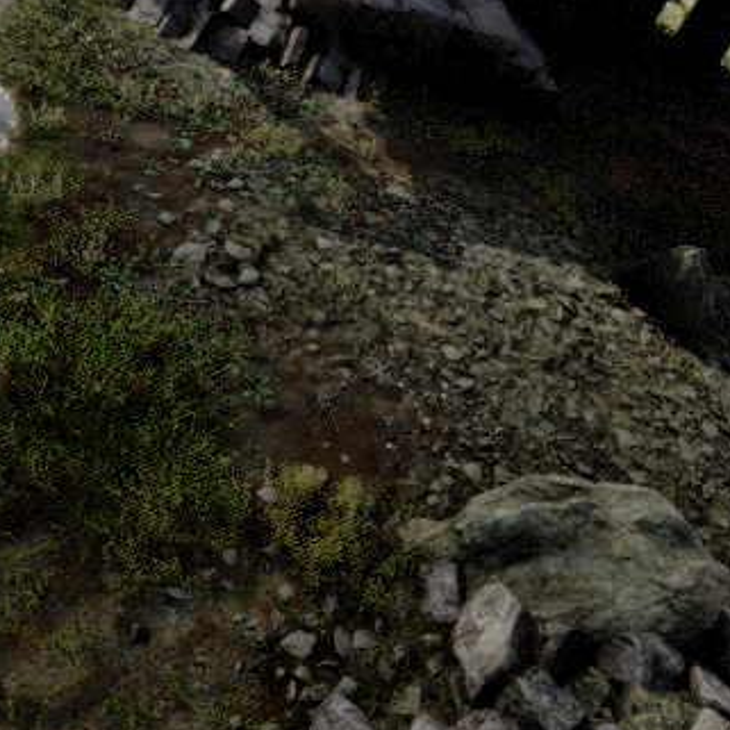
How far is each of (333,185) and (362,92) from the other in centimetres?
253

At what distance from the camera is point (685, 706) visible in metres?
4.66

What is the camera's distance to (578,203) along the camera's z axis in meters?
9.76

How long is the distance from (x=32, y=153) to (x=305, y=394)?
3.56 metres

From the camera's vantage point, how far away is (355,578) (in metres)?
4.97

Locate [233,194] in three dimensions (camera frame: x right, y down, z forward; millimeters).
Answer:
(-1335, -1776, 7497)

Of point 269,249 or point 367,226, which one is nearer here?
point 269,249

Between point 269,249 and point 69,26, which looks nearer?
point 269,249

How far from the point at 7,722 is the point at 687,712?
154 inches

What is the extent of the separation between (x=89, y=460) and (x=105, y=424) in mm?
315

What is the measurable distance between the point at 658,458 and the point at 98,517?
16.1ft

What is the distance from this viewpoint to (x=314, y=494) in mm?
5350

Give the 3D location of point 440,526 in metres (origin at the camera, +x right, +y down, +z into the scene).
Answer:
(0.55, 1.14, 5.27)

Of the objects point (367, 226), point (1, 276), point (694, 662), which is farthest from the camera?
point (367, 226)

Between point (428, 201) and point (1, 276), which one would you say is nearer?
point (1, 276)

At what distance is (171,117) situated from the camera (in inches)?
318

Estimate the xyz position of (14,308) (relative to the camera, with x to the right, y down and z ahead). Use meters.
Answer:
(-2.58, -0.44, 5.57)

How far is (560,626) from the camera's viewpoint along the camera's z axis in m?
4.72

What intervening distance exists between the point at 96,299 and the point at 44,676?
2936mm

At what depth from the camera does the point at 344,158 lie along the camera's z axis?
863 centimetres

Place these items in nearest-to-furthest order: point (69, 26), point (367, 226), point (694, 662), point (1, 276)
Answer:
1. point (694, 662)
2. point (1, 276)
3. point (367, 226)
4. point (69, 26)

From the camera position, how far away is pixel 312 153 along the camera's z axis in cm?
847

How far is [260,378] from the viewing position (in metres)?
5.90
